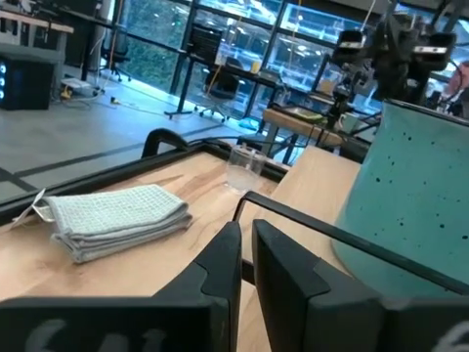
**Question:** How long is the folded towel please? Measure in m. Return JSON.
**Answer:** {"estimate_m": 0.181}

